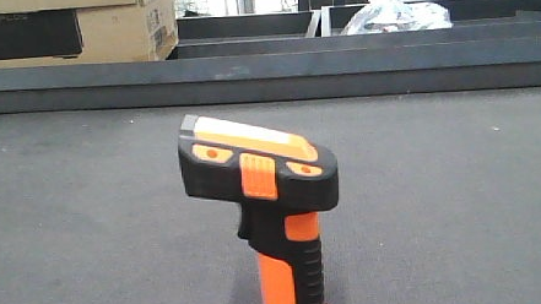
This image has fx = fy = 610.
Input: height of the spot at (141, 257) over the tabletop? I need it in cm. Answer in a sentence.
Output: Its height is 0.0 centimeters.
